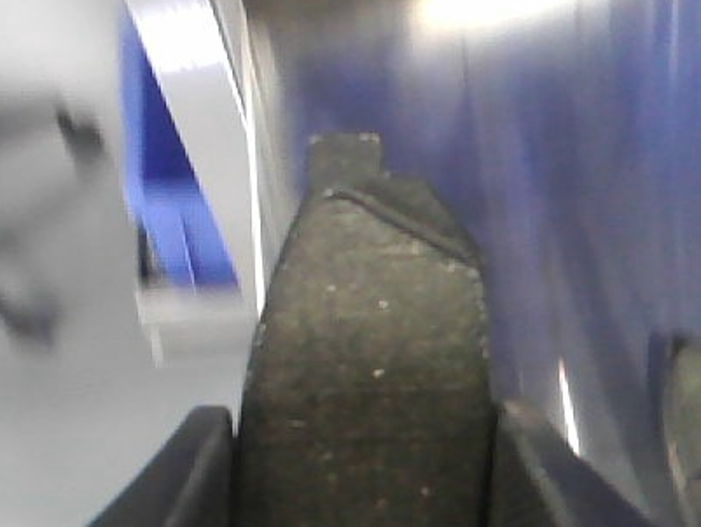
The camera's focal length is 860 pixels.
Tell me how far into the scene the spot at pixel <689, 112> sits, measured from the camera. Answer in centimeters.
The spot at pixel <689, 112> sits about 45cm away.
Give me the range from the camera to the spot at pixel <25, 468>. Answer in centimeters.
Around 123cm.
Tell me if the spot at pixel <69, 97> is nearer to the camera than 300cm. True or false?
true
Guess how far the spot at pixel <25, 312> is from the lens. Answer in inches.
About 53in.
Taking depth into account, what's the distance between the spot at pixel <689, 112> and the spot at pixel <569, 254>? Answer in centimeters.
My estimate is 11cm.
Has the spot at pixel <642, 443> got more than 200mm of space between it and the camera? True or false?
true
